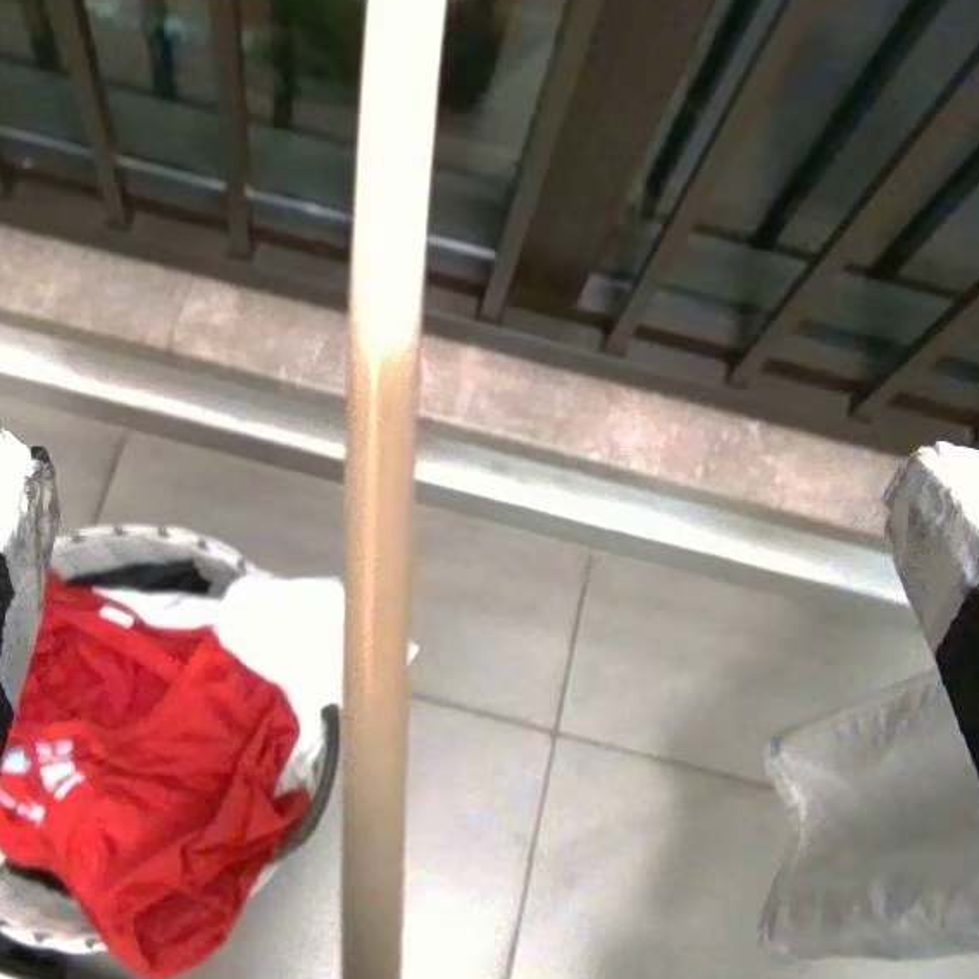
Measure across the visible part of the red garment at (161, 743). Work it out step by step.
Physical size ≈ 25.0 cm
Opposite edges: (98, 929), (200, 630)
Size in the image = √((200 - 98)² + (929 - 630)²) = 316 px
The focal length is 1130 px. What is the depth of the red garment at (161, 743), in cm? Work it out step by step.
Distance = focal length · physical size / size in the image = 1130 · 25.0 / 316 = 89.4 cm
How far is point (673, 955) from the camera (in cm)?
123.8
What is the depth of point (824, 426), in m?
1.109
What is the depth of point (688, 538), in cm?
128.2
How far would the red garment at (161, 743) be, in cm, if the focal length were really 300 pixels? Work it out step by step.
Distance = focal length · physical size / size in the image = 300 · 25.0 / 316 = 23.7 cm
